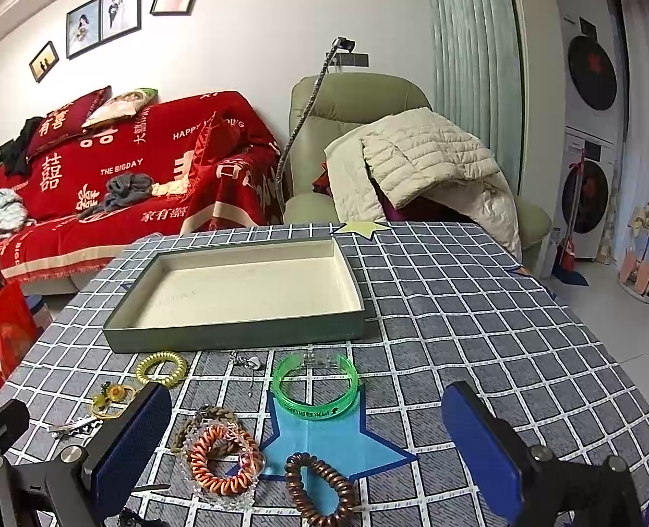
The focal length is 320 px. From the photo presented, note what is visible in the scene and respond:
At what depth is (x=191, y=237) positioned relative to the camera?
0.62 metres

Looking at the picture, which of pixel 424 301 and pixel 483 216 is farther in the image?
pixel 483 216

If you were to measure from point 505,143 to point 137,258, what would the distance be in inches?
56.16

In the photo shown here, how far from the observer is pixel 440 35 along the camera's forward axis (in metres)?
1.46

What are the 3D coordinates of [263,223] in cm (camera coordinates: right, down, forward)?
(-21.3, -14.2, 111.0)

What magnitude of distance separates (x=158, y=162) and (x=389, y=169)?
1.36 meters

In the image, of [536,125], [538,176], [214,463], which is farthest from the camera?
[538,176]

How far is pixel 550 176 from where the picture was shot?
4.015ft

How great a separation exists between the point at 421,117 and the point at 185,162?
1216 millimetres

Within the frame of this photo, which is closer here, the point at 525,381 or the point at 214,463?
the point at 214,463

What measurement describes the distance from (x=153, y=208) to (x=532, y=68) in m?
1.75

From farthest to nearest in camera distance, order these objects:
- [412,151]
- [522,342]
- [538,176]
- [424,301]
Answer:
[538,176] → [412,151] → [424,301] → [522,342]

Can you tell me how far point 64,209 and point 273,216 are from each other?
4.780ft

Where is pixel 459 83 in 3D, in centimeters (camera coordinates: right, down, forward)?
(71.8, -96.1, 139.9)

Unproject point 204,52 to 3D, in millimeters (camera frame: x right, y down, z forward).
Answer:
(-715, -1342, 1593)

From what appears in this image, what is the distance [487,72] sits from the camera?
1138 millimetres

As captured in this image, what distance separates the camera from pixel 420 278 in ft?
1.44

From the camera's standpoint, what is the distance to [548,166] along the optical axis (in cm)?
120.1

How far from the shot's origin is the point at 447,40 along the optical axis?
139.2 centimetres

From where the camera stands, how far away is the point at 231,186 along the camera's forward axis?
1060 mm

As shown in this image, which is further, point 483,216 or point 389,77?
point 389,77

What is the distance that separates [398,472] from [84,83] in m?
2.65

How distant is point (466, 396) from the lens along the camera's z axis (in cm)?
8.8
